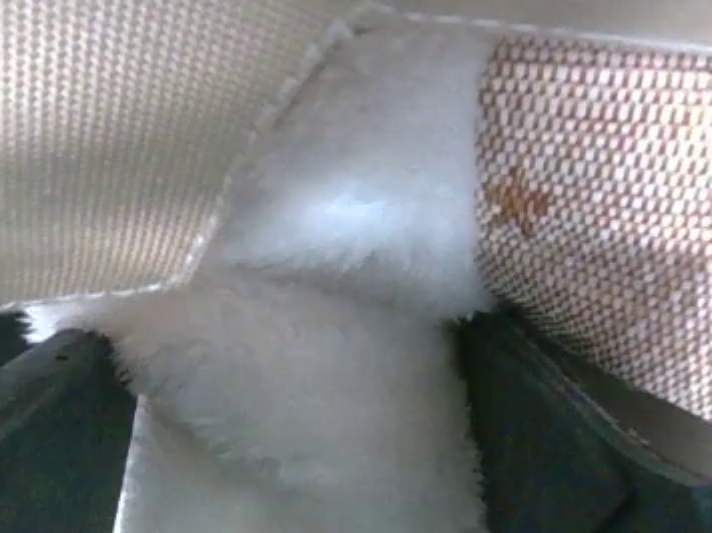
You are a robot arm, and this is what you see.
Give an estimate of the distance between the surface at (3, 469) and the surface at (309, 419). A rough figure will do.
Approximately 2 in.
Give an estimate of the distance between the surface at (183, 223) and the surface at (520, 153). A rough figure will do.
Approximately 2 in.
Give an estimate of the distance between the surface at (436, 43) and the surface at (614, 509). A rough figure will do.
Approximately 2 in.
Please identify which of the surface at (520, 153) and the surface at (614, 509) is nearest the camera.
The surface at (614, 509).
